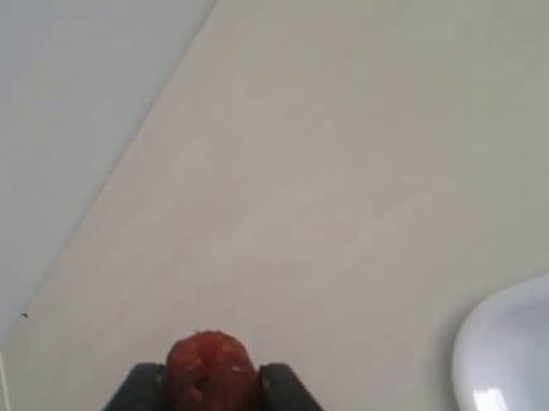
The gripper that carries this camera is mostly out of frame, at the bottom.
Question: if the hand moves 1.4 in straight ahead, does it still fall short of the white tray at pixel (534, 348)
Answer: yes

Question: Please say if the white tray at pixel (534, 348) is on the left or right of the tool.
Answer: right

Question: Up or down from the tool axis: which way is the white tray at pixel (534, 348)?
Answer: down

